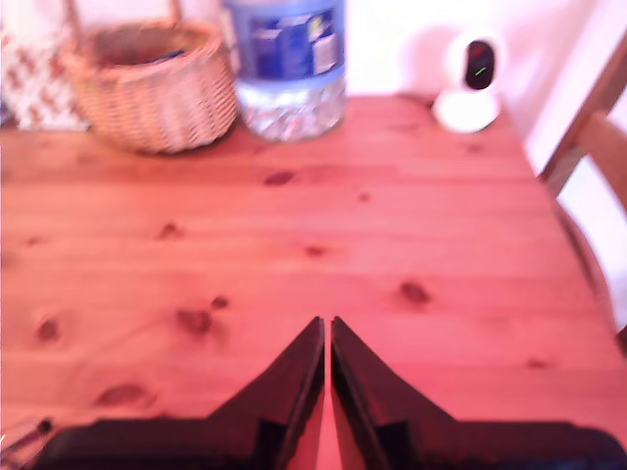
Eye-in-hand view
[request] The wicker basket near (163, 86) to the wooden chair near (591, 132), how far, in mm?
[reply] 544 mm or so.
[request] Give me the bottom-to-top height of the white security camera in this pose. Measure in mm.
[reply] It stands 116 mm high.
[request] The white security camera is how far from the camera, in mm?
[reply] Approximately 539 mm.
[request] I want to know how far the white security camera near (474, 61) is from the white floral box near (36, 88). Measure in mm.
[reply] Looks like 582 mm.
